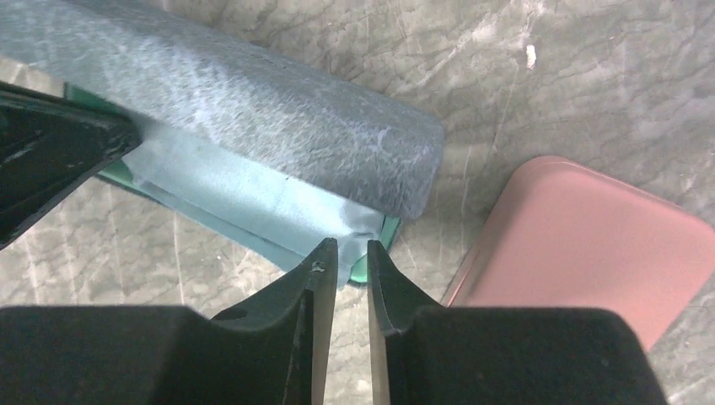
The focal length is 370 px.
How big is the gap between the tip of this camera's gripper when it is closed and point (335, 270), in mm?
16

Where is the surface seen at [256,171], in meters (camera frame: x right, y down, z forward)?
(-0.050, -0.013, 0.169)

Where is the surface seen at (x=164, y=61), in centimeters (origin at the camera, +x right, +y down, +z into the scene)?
(-4.3, -3.0, 7.8)

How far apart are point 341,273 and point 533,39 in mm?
128

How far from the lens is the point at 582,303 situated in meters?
0.13

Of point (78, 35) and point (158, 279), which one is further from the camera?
point (158, 279)

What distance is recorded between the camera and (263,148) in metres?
0.08

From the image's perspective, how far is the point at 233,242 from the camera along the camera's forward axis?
19.1cm

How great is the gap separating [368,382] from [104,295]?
0.17m

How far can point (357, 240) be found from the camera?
17.1 centimetres

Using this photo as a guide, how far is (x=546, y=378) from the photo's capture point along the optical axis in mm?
29

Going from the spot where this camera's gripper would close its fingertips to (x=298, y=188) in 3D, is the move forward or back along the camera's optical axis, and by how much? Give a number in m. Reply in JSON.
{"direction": "forward", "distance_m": 0.019}

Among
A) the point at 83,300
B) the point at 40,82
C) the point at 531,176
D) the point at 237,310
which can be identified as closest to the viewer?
the point at 237,310

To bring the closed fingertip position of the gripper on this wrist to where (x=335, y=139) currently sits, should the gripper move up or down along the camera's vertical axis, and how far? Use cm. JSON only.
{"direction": "up", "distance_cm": 3.1}

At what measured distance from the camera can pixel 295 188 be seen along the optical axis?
169 mm

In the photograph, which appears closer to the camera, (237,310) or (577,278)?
(237,310)

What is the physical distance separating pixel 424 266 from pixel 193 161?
120 millimetres

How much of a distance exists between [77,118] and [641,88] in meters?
0.22

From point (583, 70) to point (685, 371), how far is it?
0.480 feet

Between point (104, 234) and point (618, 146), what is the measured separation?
0.850 ft

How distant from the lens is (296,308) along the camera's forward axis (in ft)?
0.26

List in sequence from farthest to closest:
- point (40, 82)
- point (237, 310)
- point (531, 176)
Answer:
point (40, 82) > point (531, 176) > point (237, 310)

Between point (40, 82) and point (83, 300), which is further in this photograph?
point (83, 300)

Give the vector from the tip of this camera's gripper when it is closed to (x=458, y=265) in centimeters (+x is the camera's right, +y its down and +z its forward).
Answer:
(5.0, 1.2, 2.2)

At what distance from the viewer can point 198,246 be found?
0.20 meters

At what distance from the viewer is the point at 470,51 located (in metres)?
0.14

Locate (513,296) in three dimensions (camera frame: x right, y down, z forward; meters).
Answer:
(0.057, 0.036, 0.138)
